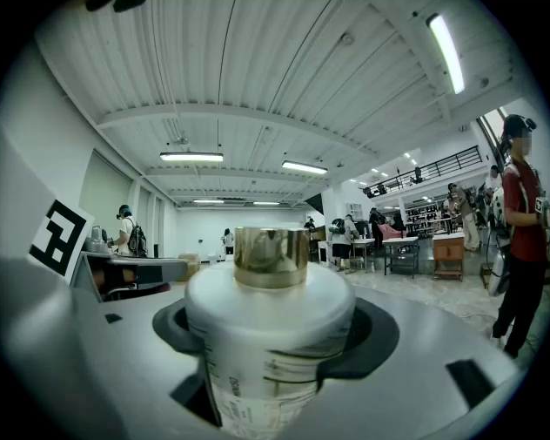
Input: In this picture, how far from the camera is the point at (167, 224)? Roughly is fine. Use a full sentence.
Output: In camera coordinates, the point at (167, 224) has a depth of 14 feet.
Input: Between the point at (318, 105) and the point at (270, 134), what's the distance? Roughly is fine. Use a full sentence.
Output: distance from the point at (318, 105) to the point at (270, 134) is roughly 3 feet
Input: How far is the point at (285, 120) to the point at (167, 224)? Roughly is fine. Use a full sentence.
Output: A straight line from the point at (285, 120) to the point at (167, 224) would be 17 feet long.
